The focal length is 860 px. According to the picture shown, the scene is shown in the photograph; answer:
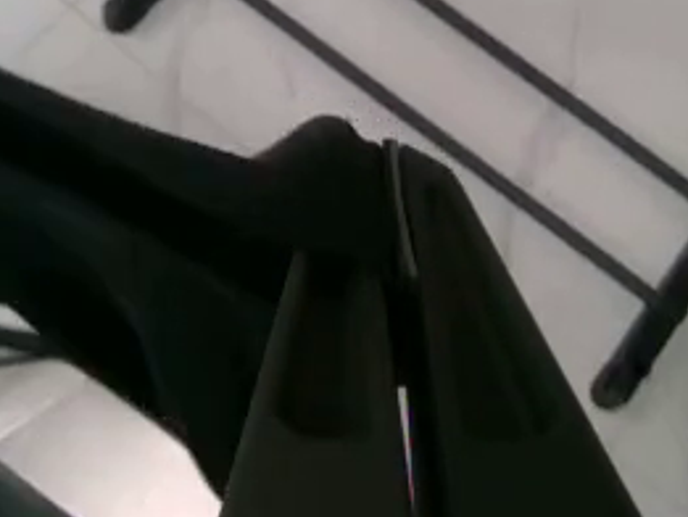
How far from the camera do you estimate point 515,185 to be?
3.393 feet

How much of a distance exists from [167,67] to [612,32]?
22.66 inches

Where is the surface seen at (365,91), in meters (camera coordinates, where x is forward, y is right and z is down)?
(1.039, 0.024, -0.206)

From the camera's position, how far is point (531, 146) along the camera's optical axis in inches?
41.54

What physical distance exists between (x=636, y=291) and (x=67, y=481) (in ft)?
2.220

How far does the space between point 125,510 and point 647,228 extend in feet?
2.298

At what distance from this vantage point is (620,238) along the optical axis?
1.042 m

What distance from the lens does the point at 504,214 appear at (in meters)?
1.028

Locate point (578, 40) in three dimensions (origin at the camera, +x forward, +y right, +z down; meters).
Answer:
(1.101, 0.302, -0.282)

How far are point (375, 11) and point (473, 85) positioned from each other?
0.155m

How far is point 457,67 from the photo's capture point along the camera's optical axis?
106.7 centimetres

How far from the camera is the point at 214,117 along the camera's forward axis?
1.009 metres

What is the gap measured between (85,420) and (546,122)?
0.671 metres

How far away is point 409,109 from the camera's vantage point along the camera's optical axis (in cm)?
103.9

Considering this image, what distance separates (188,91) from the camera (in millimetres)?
1011

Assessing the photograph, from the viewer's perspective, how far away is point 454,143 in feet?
3.395

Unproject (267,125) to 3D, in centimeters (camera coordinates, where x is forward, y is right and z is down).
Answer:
(101.0, -9.3, -15.9)
